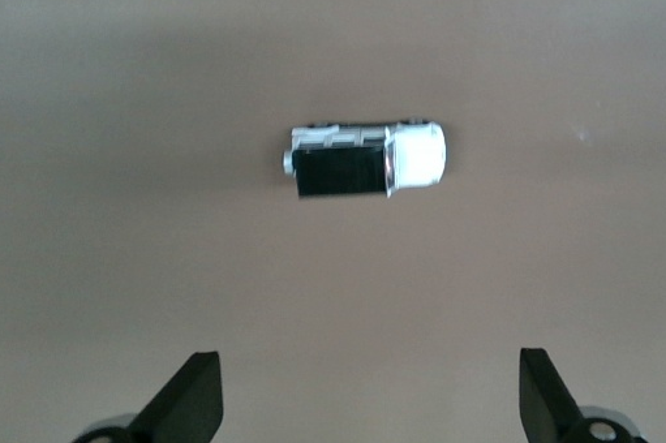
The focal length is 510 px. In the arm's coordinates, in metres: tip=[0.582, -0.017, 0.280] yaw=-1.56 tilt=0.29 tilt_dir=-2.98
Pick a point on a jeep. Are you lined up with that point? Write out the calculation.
Jeep: at (365, 159)
Going straight down, the gripper lands at: (377, 118)
Gap right in the picture ~ -0.010 m
Gap up in the picture ~ -0.020 m
Picture right, in the arm's axes = (cos(yaw), sin(yaw)) = (cos(-1.56), sin(-1.56)) = (0.011, -1.000)
Picture up, in the arm's axes = (-sin(yaw), cos(yaw)) = (1.000, 0.011)
Move = gap right * picture right + gap up * picture up = -0.010 * (0.011, -1.000) + (-0.020) * (1.000, 0.011) = (-0.020, 0.010) m
Goal = tip + move = (0.582, -0.017) + (-0.020, 0.010) = (0.562, -0.007) m
Distance to move = sqrt((-0.020)**2 + 0.010**2) = 0.022 m
Lined up (within 0.02 m)? 0.022 >= 0.02, so no
